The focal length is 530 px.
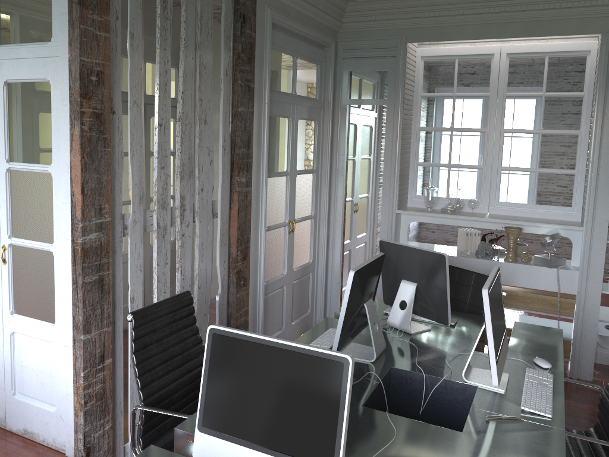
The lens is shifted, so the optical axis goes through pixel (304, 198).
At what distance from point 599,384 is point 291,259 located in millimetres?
2594

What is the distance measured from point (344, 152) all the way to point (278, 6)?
1.55 m

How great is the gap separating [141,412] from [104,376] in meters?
0.40

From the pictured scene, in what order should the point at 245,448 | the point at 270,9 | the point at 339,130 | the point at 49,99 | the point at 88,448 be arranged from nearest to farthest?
the point at 245,448 → the point at 88,448 → the point at 49,99 → the point at 270,9 → the point at 339,130

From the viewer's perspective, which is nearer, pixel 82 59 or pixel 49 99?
pixel 82 59

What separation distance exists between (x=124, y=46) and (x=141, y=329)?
9.97 ft

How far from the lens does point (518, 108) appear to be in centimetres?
452

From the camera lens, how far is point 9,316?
307cm

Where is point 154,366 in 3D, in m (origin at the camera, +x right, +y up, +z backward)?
(-0.67, -0.75, -2.37)

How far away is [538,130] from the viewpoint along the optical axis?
4.45 m

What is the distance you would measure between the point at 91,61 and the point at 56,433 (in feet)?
6.85

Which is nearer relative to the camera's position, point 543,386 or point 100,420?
point 543,386

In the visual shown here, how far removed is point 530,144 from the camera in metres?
4.51

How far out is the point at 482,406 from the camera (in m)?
2.18

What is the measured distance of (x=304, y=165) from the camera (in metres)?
4.53

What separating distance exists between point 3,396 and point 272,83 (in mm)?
2683

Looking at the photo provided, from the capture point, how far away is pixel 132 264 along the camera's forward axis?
273cm

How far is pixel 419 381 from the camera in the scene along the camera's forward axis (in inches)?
97.5

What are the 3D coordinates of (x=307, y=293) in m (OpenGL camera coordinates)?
(0.03, -0.86, -4.81)

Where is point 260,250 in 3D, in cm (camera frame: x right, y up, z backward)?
(-32, -37, -382)

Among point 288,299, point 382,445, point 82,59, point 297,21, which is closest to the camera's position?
point 382,445

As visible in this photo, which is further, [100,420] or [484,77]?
[484,77]
